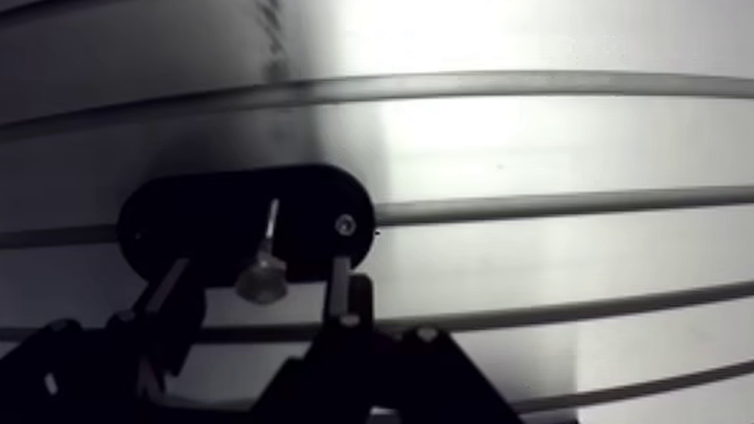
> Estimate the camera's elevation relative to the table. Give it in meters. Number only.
0.209
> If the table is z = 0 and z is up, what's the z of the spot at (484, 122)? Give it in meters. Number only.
0.000
